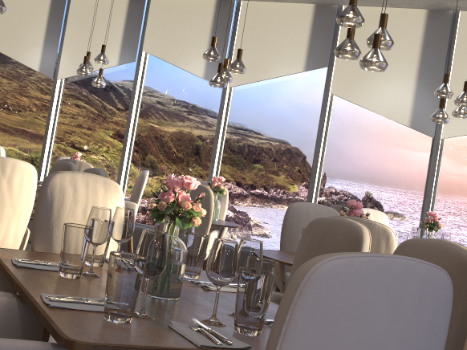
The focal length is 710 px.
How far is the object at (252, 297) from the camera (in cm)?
202.1
